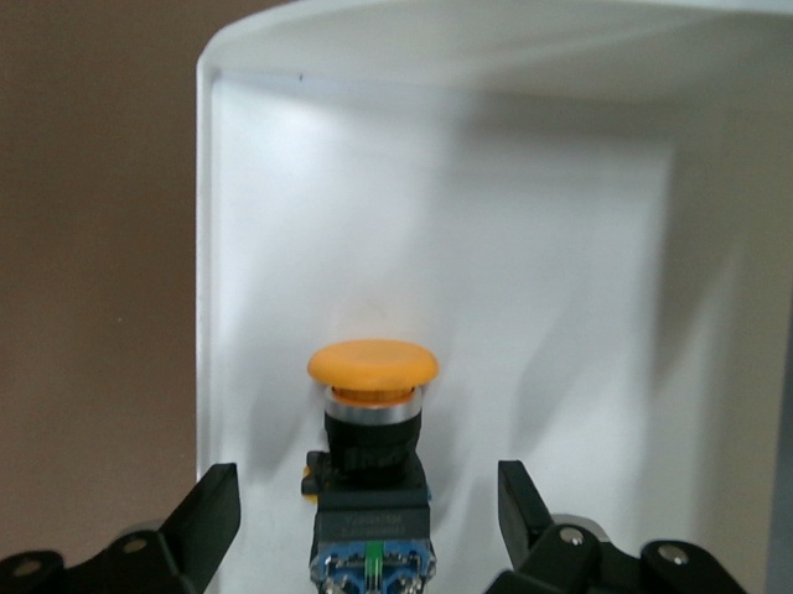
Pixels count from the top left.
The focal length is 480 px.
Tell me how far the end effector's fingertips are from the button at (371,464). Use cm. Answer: 3.3 cm.
